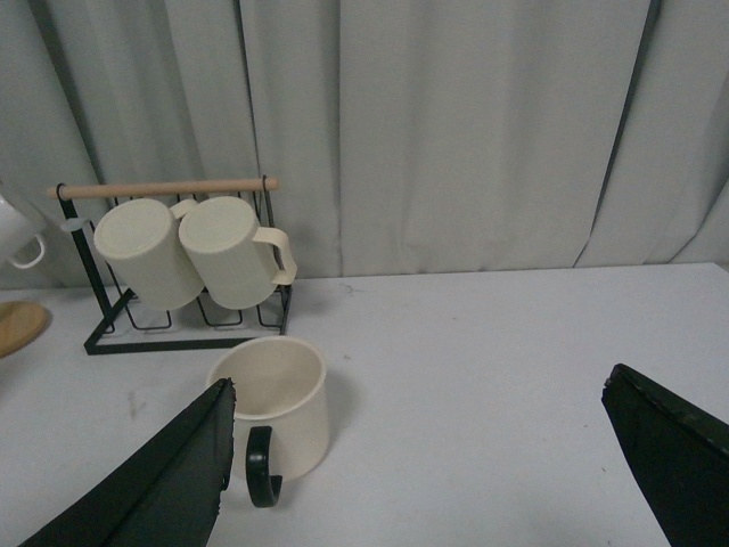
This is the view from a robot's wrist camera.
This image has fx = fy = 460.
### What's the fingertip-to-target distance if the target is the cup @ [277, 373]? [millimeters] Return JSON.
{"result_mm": 330}

